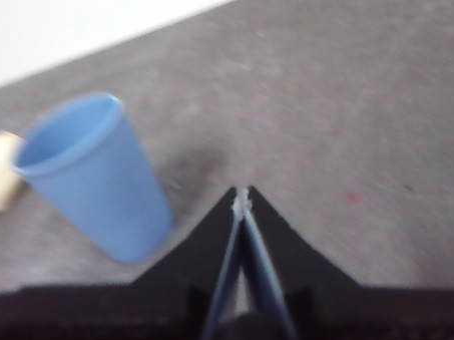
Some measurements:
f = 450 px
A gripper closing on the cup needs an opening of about 6.9 cm.
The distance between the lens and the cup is 29.2 cm.
